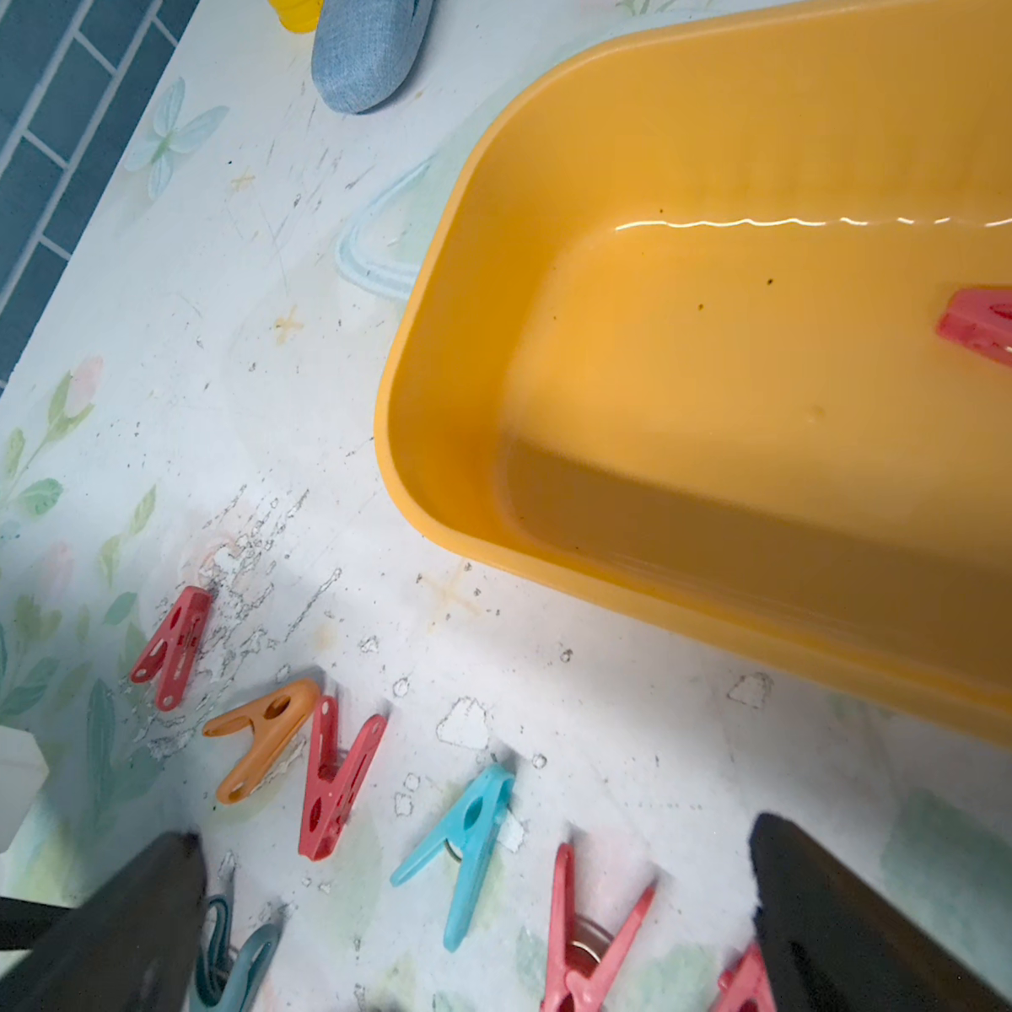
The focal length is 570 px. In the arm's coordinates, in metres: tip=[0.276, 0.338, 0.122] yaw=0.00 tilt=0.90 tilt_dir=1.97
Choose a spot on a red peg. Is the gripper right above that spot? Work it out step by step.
Red peg: pixel (573, 971)
Spot straight below the gripper: (611, 799)
Offset right in the picture ≈ -0.012 m
Offset up in the picture ≈ -0.044 m
Picture right, in the arm's axes = (cos(yaw), sin(yaw)) = (cos(0.00), sin(0.00)) = (1.000, 0.000)
Picture up, in the arm's axes = (-sin(yaw), cos(yaw)) = (0.000, 1.000)
Move = offset right × picture right + offset up × picture up = -0.012 × (1.000, 0.000) + (-0.044) × (0.000, 1.000) = (-0.012, -0.044) m
New position = tip + move = (0.276, 0.338) + (-0.012, -0.044) = (0.264, 0.294) m
Length of the move = √((-0.012)² + (-0.044)²) = 0.046 m
Lined up (within 0.02 m)? 0.046 ≥ 0.02, so no
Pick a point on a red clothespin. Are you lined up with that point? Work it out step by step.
Red clothespin: pixel (331, 777)
Spot straight below the gripper: (611, 799)
Offset right in the picture ≈ -0.110 m
Offset up in the picture ≈ 0.003 m
Picture right, in the arm's axes = (cos(yaw), sin(yaw)) = (cos(0.00), sin(0.00)) = (1.000, 0.000)
Picture up, in the arm's axes = (-sin(yaw), cos(yaw)) = (0.000, 1.000)
Move = offset right × picture right + offset up × picture up = -0.110 × (1.000, 0.000) + 0.003 × (0.000, 1.000) = (-0.110, 0.003) m
New position = tip + move = (0.276, 0.338) + (-0.110, 0.003) = (0.166, 0.341) m
Length of the move = √((-0.110)² + 0.003²) = 0.110 m
Lined up (within 0.02 m)? 0.110 ≥ 0.02, so no
